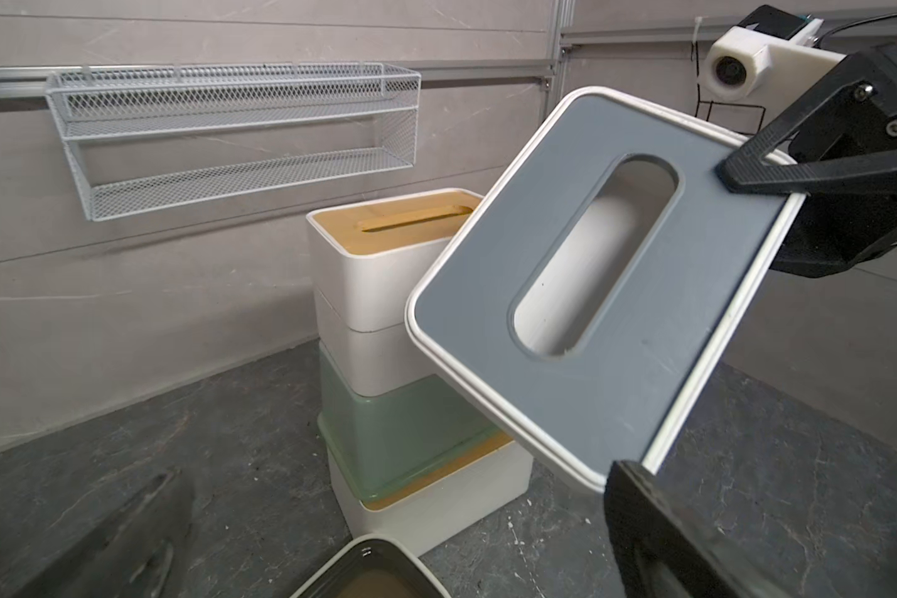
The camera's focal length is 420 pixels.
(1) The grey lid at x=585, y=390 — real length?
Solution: I'd guess 16.6cm.
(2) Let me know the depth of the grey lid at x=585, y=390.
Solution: About 17.1cm from the camera.
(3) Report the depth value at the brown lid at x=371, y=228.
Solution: Estimated at 34.6cm.
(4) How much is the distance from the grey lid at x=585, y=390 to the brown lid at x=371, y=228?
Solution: They're about 21.4cm apart.
